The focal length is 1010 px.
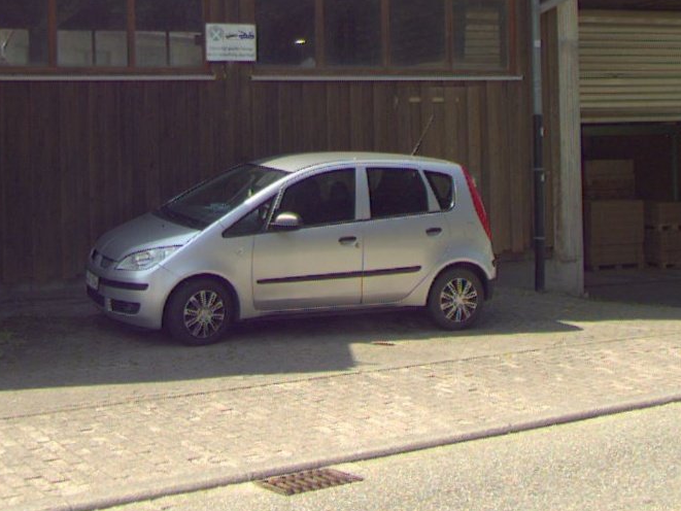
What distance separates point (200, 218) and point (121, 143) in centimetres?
249

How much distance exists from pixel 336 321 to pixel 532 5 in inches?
208

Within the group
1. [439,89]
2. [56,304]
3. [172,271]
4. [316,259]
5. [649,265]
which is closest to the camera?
[172,271]

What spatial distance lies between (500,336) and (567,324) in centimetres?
106

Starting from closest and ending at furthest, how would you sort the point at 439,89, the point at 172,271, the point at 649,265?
the point at 172,271
the point at 439,89
the point at 649,265

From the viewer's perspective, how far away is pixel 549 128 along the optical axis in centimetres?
1304

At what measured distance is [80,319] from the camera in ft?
29.7

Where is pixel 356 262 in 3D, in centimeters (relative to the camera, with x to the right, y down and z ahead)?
(12, 5, 925)

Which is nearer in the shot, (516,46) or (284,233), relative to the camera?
(284,233)

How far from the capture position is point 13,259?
10.1 metres

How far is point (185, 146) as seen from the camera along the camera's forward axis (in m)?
10.9

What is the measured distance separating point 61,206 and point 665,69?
44.1 feet

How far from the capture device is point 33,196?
33.3ft

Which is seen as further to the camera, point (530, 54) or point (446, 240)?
point (530, 54)

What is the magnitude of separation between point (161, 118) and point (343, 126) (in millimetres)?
2195

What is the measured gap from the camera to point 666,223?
21.8 meters

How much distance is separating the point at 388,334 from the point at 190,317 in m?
1.72

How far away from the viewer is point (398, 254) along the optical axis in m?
9.39

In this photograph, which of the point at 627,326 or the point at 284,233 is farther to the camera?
the point at 627,326

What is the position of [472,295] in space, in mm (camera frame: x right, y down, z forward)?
(1169, 329, 9775)

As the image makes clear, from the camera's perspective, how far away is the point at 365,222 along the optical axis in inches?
363

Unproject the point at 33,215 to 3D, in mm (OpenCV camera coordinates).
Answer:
(-3158, -365, 10144)

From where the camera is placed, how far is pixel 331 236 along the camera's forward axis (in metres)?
9.06
